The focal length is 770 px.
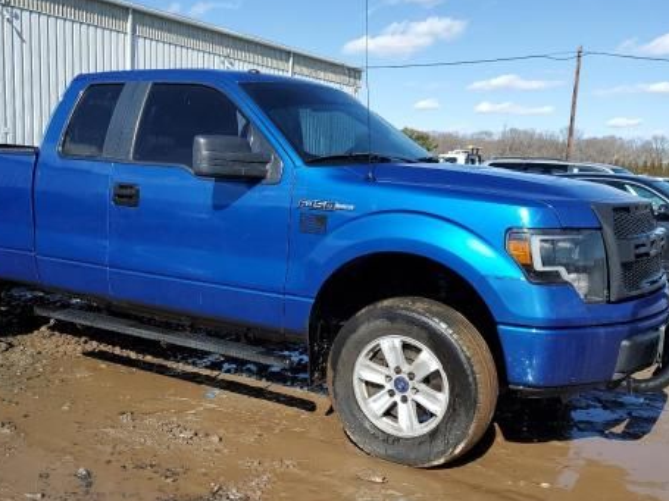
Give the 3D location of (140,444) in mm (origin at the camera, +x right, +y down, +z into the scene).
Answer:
(-1057, 1058, 4101)

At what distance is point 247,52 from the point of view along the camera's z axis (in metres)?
27.3

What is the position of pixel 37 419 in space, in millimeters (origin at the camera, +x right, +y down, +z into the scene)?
(-1760, 1001, 4427)

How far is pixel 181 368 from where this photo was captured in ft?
18.7

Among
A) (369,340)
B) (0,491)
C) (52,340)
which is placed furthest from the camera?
(52,340)

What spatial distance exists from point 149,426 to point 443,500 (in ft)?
5.84

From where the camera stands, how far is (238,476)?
12.3 feet

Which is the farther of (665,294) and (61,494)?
(665,294)

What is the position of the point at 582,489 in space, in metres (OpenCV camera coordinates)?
(1.23, 1.19, 3.87)

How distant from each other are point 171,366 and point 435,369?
2.57 metres

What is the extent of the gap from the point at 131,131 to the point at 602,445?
3.48 metres

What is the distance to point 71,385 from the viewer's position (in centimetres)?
515

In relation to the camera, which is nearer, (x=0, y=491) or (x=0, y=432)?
(x=0, y=491)

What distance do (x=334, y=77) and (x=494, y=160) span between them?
62.0 ft

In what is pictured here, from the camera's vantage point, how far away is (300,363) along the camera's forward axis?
4862 mm

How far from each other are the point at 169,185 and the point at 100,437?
1.54m

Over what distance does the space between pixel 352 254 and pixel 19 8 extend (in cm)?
1783

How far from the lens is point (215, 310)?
457cm

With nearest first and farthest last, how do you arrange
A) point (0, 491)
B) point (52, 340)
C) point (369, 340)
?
1. point (0, 491)
2. point (369, 340)
3. point (52, 340)

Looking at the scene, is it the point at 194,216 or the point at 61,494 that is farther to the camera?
the point at 194,216

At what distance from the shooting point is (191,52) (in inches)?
977

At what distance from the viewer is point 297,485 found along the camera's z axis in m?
3.68

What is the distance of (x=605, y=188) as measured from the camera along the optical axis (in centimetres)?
442
